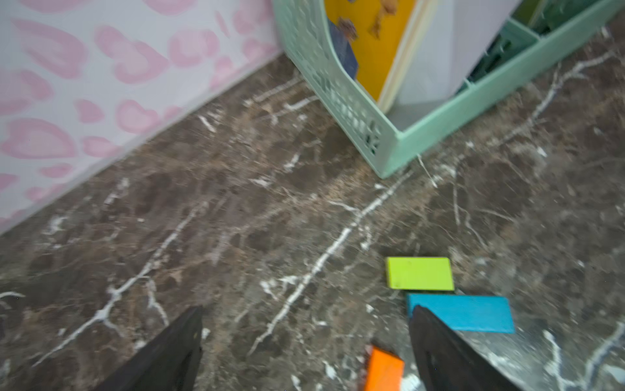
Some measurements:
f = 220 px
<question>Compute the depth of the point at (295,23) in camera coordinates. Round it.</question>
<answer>About 11 in.</answer>
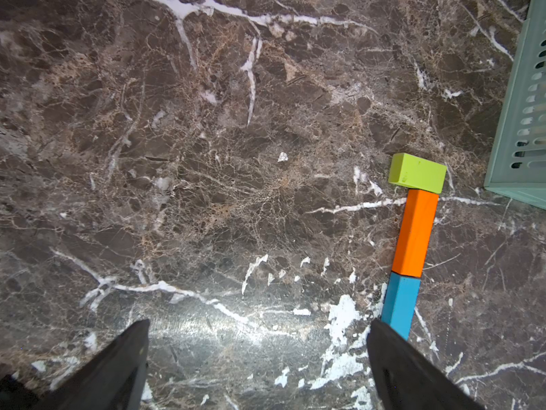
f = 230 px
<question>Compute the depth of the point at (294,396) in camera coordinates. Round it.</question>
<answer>About 10 in.</answer>
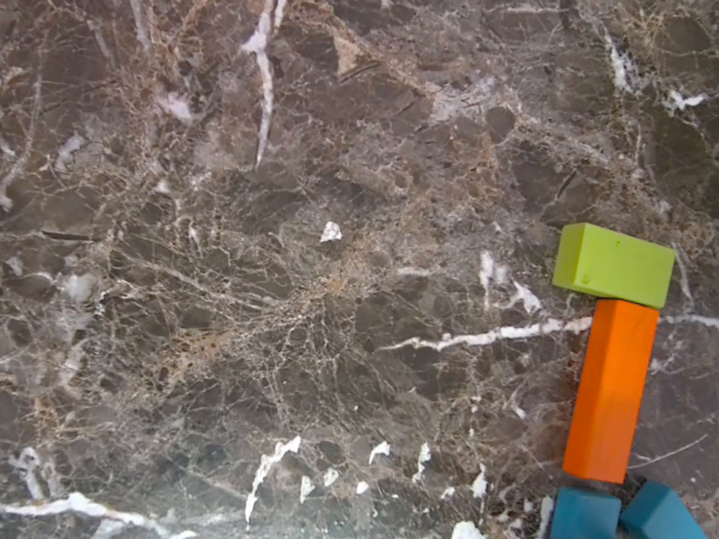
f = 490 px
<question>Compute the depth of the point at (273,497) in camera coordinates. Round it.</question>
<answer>About 8 in.</answer>
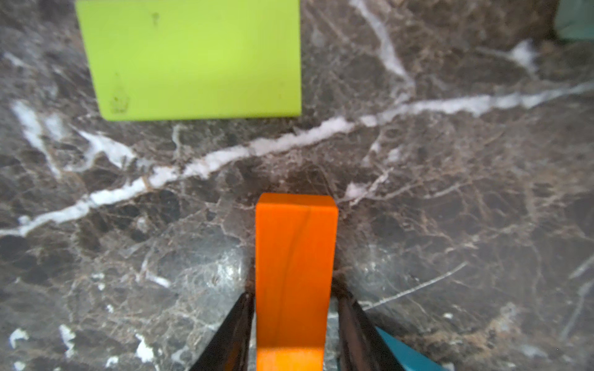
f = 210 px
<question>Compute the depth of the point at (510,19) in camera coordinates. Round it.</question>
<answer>About 3 in.</answer>
